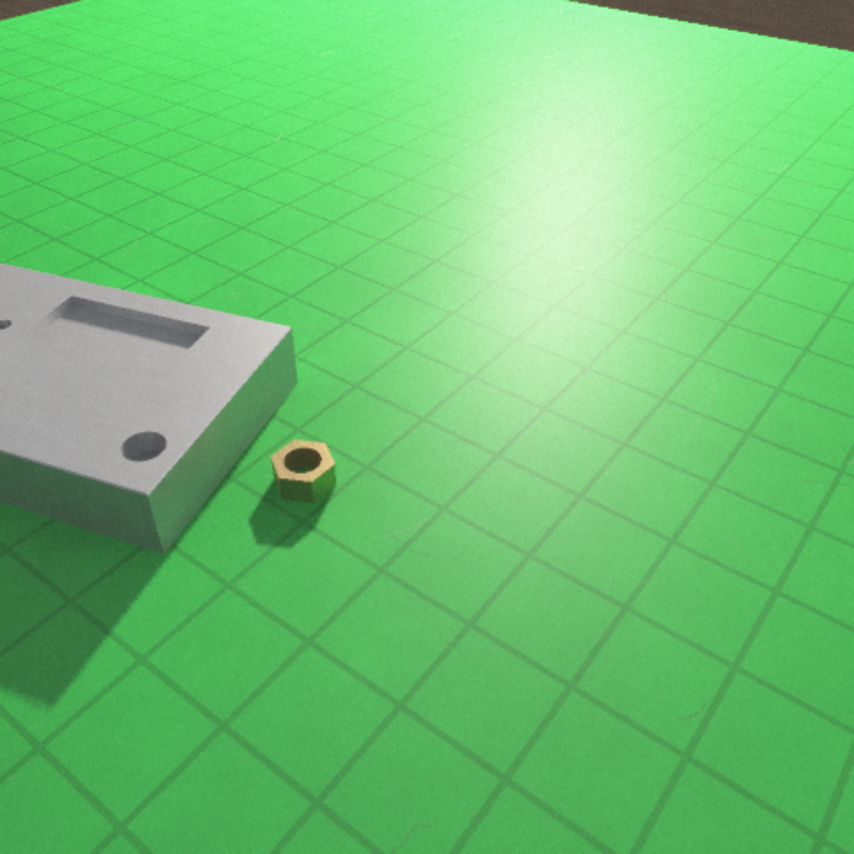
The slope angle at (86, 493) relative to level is 90°.
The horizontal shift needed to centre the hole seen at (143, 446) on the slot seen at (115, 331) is 2.7 in.
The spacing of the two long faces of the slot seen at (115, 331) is 1.2 in.
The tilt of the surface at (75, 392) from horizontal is 0°.
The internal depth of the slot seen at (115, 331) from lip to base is 0.2 in.
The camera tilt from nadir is 49°.
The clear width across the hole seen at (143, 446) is 0.6 in.
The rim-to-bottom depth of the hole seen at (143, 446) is 0.3 in.
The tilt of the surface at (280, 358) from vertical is 1°.
